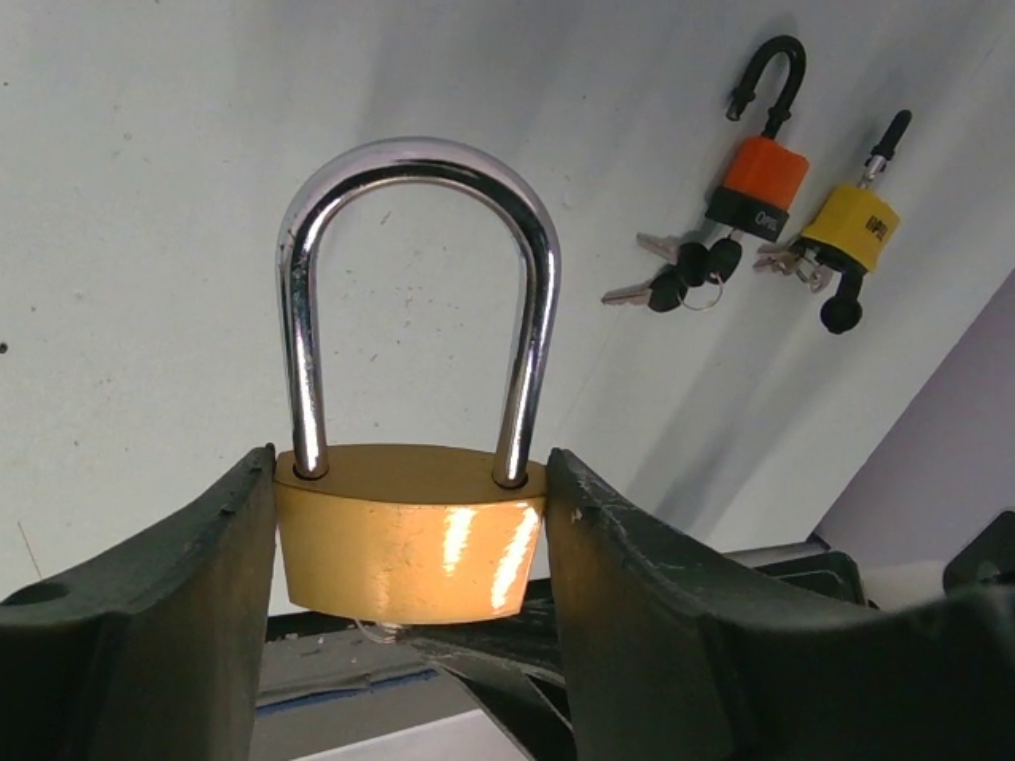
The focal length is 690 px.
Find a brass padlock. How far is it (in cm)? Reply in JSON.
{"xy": [409, 522], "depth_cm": 13.5}
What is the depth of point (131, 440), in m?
0.261
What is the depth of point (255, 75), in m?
0.211
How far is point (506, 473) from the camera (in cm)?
14.1
